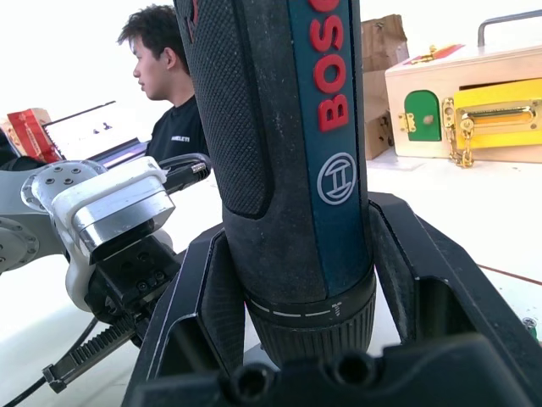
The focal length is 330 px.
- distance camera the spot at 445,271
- around 60mm
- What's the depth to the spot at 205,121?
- around 71mm
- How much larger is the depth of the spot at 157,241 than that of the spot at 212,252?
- around 92mm
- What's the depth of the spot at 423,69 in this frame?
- around 472mm
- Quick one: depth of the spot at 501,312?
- around 55mm
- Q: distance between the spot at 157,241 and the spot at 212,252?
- around 103mm
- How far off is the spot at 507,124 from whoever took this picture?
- around 414mm
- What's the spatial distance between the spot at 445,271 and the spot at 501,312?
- around 10mm
